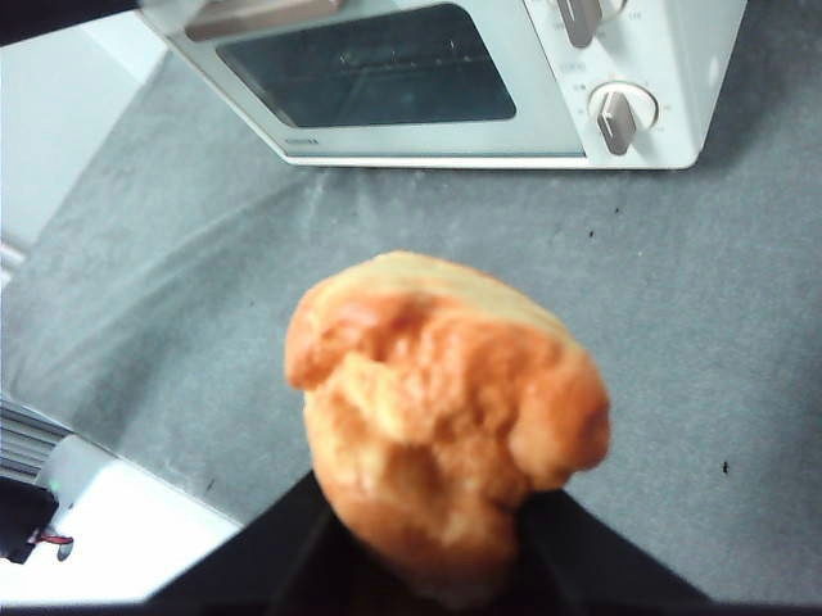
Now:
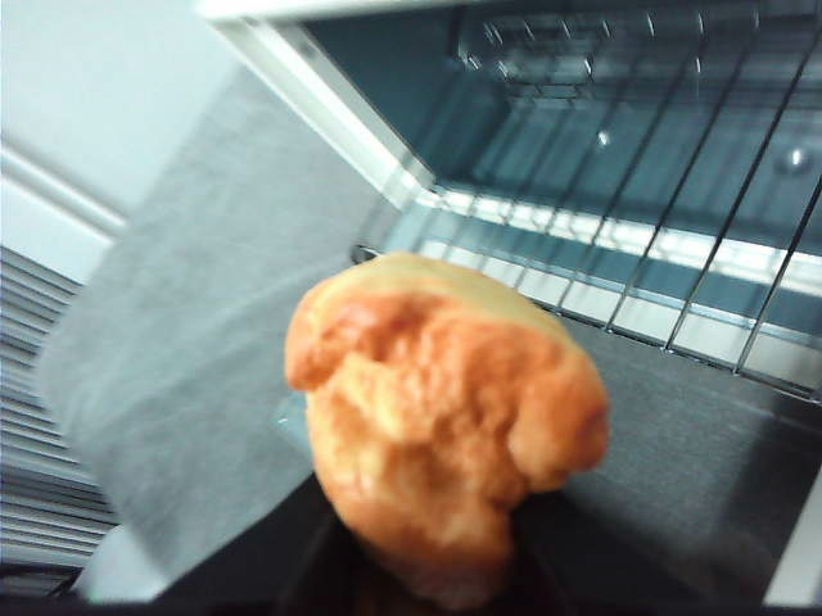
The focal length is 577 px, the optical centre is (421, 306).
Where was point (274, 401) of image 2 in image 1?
[197, 310]
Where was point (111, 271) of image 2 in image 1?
[35, 261]
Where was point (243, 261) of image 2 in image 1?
[161, 226]
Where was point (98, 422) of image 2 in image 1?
[38, 371]
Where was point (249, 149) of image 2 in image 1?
[158, 147]
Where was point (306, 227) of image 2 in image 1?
[213, 192]
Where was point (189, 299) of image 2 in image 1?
[115, 263]
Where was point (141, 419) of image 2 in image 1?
[81, 356]
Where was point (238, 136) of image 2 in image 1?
[147, 139]
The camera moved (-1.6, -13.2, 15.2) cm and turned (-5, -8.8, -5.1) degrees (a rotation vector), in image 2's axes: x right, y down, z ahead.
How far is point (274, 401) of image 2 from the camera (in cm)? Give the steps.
Match in image 1: (197, 310)
Lens distortion: small
With the camera's turn undone = (197, 310) rotated by (5, 8.8, 5.1) degrees = (296, 245)
Shift in y = 245 - 401 = -156 px
Pixels from centre = 245 - 306 = -61 px
Depth = (focal length * move down - pixels from centre * move ahead) / shift = (577 * (-13.2) - (-61) * 15.2) / (-156) = (-7616.4 - (-927.2)) / (-156) = -6689.2 / (-156) = 42.9 cm
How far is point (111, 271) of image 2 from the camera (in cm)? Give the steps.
Match in image 1: (35, 261)
Lens distortion: small
With the camera's turn undone = (35, 261) rotated by (5, 8.8, 5.1) degrees = (155, 188)
Shift in y = 188 - 271 = -83 px
Pixels from centre = 188 - 306 = -118 px
Depth = (focal length * move down - pixels from centre * move ahead) / shift = (577 * (-13.2) - (-118) * 15.2) / (-83) = (-7616.4 - (-1793.6)) / (-83) = -5822.8 / (-83) = 70.2 cm
